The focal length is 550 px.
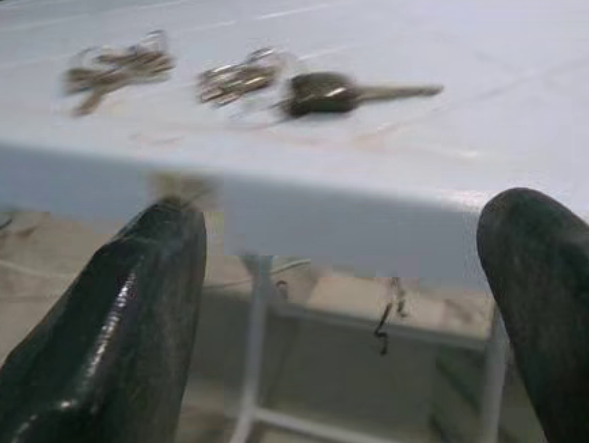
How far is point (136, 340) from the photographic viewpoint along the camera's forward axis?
0.212ft

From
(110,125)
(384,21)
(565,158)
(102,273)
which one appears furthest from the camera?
(384,21)

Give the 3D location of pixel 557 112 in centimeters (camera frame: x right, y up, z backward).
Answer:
(11.8, 4.9, -24.3)

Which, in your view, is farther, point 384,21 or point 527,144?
point 384,21

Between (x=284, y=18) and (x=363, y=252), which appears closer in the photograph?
(x=363, y=252)

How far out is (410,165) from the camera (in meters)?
0.21

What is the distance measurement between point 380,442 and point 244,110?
2.636 feet

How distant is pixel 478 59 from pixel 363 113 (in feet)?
0.35

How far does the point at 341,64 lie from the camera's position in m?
0.31

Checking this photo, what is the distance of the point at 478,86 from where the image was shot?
27.6 centimetres

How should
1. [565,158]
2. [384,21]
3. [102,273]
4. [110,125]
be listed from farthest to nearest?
[384,21], [110,125], [565,158], [102,273]

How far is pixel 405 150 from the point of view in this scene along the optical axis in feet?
0.71

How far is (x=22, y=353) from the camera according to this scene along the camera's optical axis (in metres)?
0.06

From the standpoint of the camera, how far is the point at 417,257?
0.667 feet

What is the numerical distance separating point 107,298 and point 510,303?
0.06m

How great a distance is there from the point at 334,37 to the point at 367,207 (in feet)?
0.66

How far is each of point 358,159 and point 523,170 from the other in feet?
0.20

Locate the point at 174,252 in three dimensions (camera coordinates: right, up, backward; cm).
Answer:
(-1.7, -0.4, -8.0)

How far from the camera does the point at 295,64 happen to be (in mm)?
317

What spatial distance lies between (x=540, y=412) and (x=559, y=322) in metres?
0.02

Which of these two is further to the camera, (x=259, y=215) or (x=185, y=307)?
(x=259, y=215)

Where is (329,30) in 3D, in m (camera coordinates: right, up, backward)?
(0.024, 0.136, -0.386)

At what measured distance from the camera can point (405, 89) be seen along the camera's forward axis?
0.28 meters
